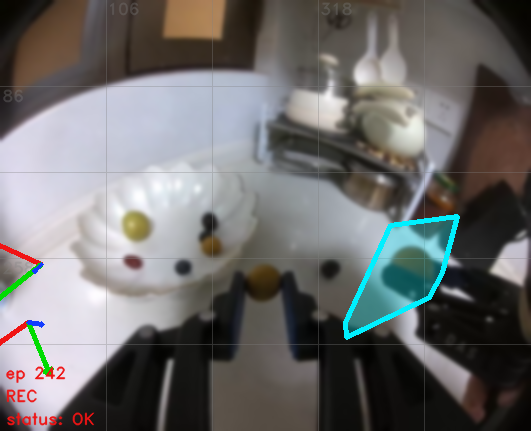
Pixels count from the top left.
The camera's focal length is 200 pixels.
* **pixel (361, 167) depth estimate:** 382 millimeters
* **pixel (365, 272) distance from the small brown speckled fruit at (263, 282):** 247 millimeters
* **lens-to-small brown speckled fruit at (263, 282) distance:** 111 millimeters
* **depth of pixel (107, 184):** 311 millimeters
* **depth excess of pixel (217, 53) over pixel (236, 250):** 117 millimeters
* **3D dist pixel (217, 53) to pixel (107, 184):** 404 millimeters
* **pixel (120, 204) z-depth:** 301 millimeters
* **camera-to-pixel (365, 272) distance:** 291 millimeters
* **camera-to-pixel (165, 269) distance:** 256 millimeters
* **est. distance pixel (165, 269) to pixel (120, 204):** 161 millimeters
